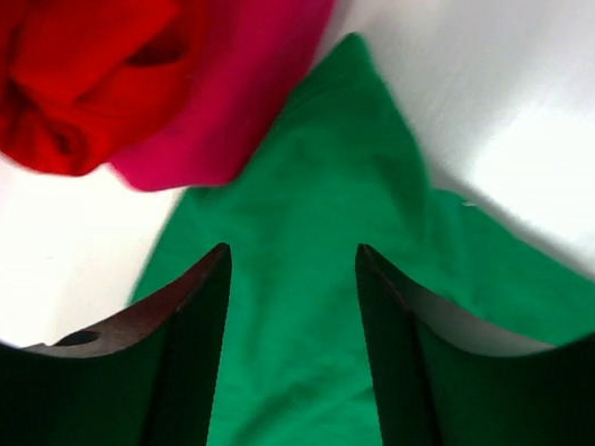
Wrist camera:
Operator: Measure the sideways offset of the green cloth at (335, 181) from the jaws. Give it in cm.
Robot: right: 1.9 cm
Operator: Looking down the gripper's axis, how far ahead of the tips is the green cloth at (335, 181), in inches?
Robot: approximately 2.0 in
